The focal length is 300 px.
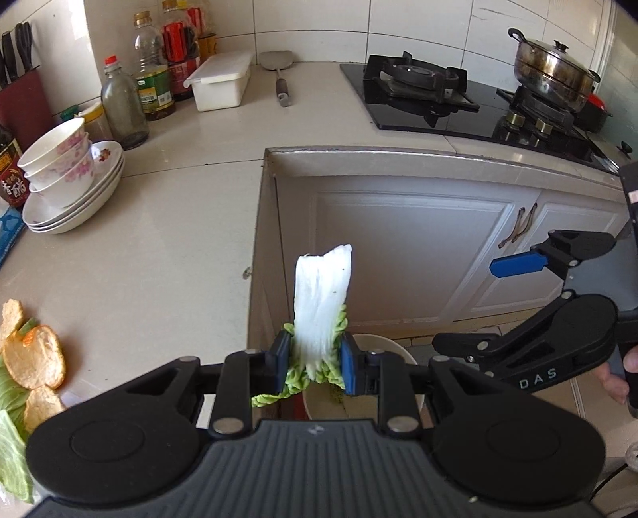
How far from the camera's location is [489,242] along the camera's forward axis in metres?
0.653

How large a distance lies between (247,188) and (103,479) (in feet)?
1.084

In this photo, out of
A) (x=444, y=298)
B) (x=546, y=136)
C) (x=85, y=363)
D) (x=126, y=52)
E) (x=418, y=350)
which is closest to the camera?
(x=85, y=363)

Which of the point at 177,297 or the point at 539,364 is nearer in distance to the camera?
the point at 539,364

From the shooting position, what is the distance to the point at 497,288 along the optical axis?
0.871 meters

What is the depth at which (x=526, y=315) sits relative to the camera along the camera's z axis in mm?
1118

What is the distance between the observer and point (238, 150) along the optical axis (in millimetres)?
390

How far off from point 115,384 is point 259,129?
40.4cm

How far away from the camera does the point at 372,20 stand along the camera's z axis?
620 millimetres

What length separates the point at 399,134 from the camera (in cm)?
43.2

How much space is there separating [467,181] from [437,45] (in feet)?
1.824

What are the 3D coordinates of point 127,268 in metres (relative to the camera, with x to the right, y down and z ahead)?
(-0.193, 0.000, 0.261)

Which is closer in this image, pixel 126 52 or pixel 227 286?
pixel 227 286

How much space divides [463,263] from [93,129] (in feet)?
2.896

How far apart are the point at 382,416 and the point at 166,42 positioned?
2.255 ft

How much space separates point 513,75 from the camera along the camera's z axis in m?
0.709

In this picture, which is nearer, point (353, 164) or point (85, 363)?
point (85, 363)

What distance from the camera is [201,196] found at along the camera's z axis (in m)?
0.327

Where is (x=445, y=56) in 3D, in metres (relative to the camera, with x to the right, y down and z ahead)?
(0.410, -0.671, 0.695)

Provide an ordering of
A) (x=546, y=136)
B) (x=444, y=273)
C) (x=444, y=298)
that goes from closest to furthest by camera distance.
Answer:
(x=546, y=136) → (x=444, y=273) → (x=444, y=298)

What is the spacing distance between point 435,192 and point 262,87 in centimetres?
43.4

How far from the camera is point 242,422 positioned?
6.0 centimetres

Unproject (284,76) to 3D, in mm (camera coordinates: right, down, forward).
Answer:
(-78, -470, 617)
